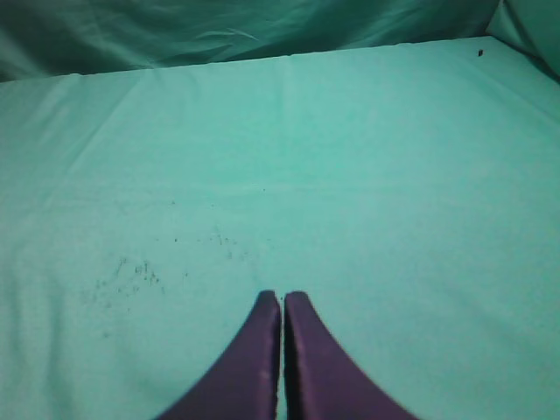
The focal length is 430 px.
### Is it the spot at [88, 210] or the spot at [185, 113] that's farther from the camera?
The spot at [185, 113].

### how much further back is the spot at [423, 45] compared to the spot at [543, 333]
13.5 inches.

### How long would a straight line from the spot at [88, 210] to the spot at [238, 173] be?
5.5 inches.

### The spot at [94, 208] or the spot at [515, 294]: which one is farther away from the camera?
The spot at [94, 208].

